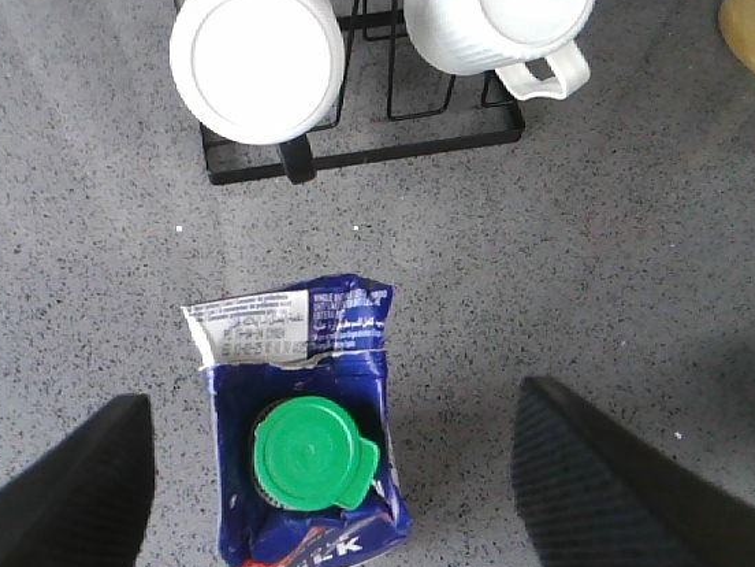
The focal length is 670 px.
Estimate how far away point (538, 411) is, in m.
0.10
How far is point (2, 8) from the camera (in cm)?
53.3
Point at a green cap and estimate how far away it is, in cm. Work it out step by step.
Location: (316, 464)
Opposite edges: (255, 453), (378, 453)
Span in pixels = 378 - 255 = 123 px
Physical span ≈ 3.6 cm
Depth = focal length * physical span / span in pixels = 670 * 3.6 / 123 = 19.6 cm
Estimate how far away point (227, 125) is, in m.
0.35
